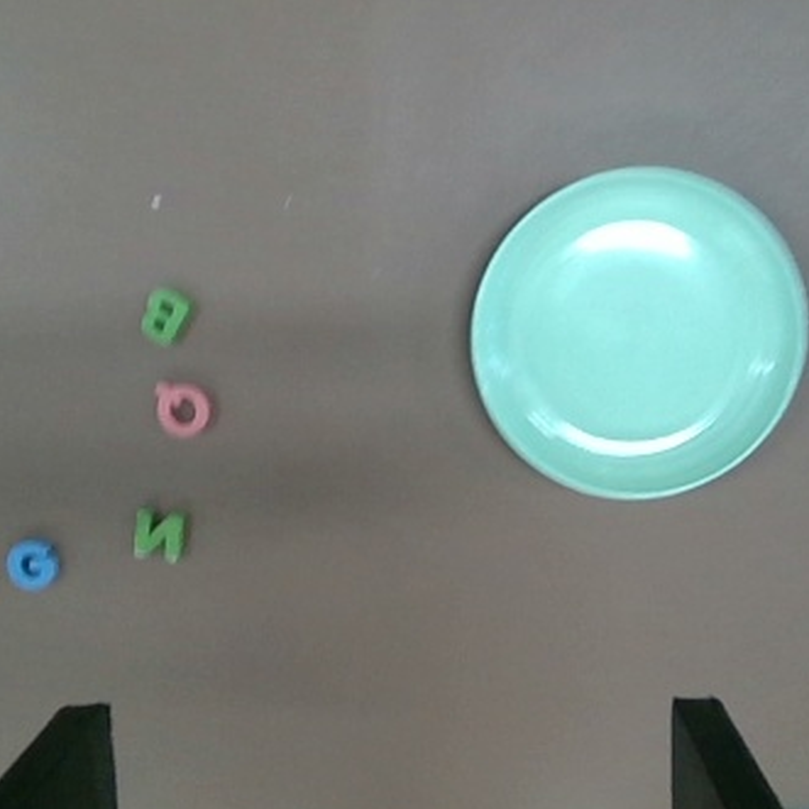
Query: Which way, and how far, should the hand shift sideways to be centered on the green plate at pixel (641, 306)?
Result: 12.9cm right
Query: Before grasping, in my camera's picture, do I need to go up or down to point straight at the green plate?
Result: Up
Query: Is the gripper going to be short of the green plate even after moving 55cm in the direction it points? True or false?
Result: False
